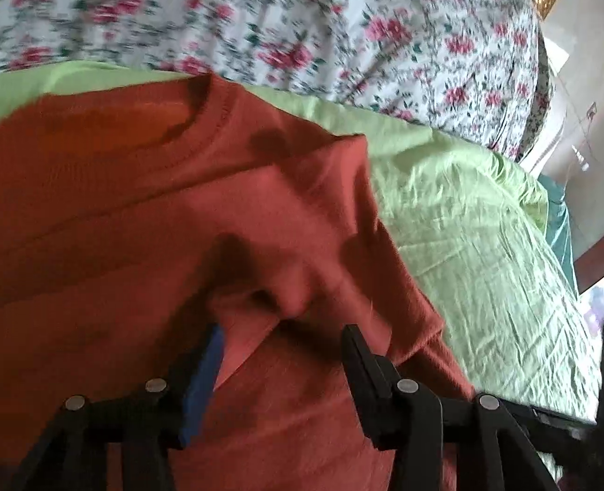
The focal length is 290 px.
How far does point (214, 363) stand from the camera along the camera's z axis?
9.3cm

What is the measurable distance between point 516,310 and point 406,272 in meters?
0.232

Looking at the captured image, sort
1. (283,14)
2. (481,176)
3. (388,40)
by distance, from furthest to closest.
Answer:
(481,176)
(388,40)
(283,14)

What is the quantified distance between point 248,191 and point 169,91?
12.4cm

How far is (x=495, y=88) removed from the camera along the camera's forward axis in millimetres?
366

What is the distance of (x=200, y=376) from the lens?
0.077 m

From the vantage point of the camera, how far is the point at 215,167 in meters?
0.205

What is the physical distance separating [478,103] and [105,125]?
529 mm

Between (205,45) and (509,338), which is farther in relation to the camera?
(509,338)

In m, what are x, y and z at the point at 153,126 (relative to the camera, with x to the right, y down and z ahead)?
(-0.117, -0.097, 0.195)

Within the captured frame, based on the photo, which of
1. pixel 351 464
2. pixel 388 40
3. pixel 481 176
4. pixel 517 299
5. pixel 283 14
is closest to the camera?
pixel 351 464

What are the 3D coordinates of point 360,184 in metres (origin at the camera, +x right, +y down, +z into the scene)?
(0.055, -0.057, 0.263)

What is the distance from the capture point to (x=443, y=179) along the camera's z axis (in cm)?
36.6

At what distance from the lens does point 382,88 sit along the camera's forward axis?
0.330 meters

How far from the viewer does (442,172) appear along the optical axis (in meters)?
0.369

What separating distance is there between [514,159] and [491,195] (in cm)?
21.0

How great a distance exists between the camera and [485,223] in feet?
1.239

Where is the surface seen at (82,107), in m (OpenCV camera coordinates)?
(-0.178, -0.117, 0.166)

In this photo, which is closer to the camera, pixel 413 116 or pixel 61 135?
pixel 61 135

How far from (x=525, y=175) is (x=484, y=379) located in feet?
1.823

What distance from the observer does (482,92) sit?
0.367 m

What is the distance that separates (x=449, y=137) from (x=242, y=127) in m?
0.335
